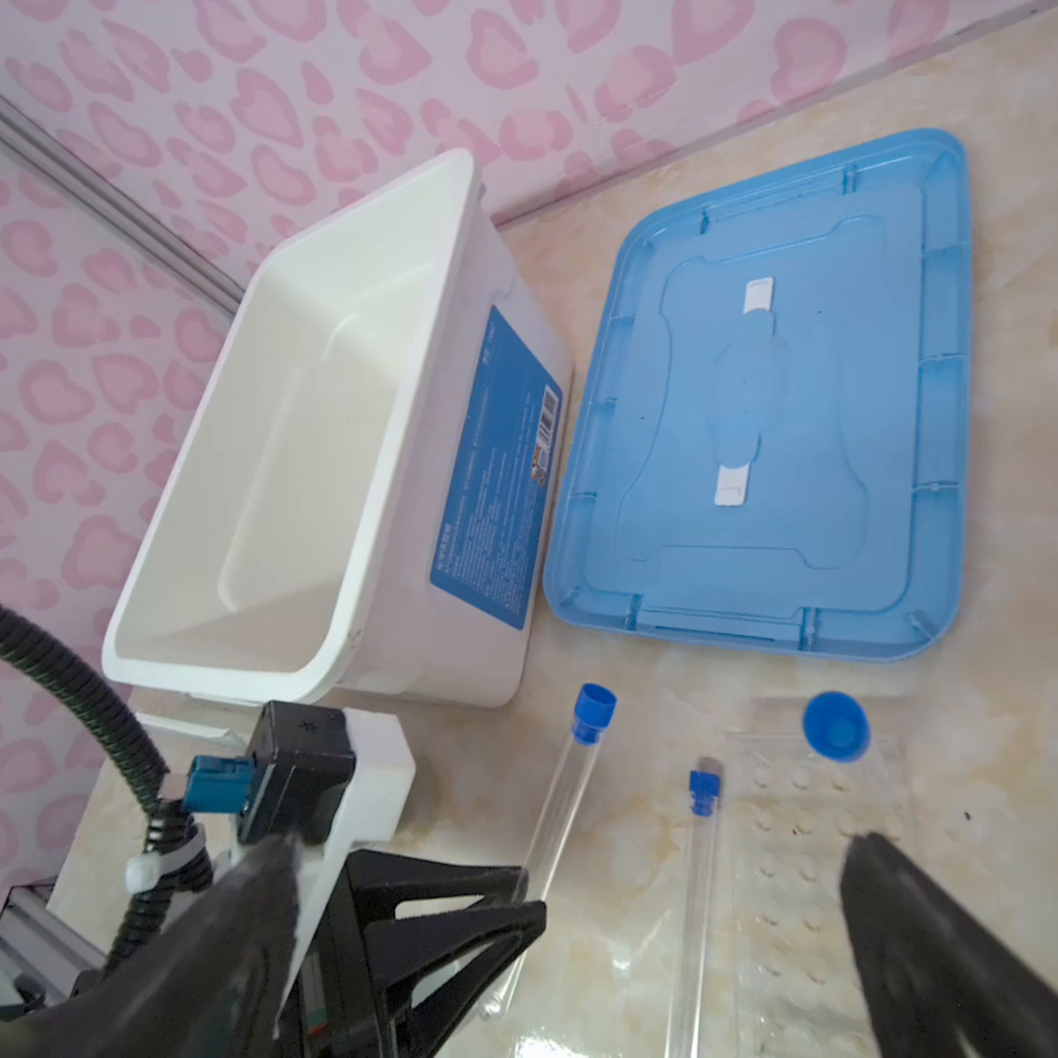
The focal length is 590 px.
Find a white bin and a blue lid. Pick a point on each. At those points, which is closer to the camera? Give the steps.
White bin: at (387, 541), depth ≈ 28.0 cm
Blue lid: at (763, 512), depth ≈ 35.8 cm
Depths: 28.0 < 35.8
Closer to the camera: white bin
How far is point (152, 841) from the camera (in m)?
0.166
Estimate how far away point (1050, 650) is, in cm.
26.8
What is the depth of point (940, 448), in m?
0.318
